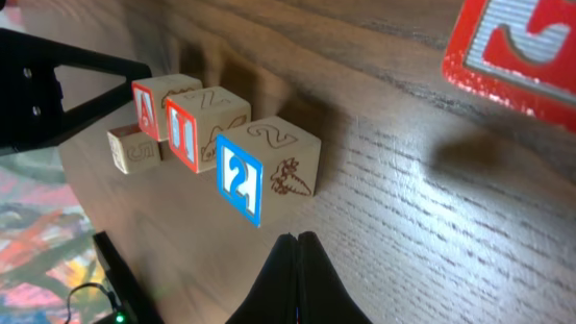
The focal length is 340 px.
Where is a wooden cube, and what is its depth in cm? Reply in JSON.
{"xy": [153, 89], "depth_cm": 17.7}
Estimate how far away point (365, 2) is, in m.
0.105
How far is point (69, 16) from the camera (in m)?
0.383
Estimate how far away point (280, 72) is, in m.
0.142
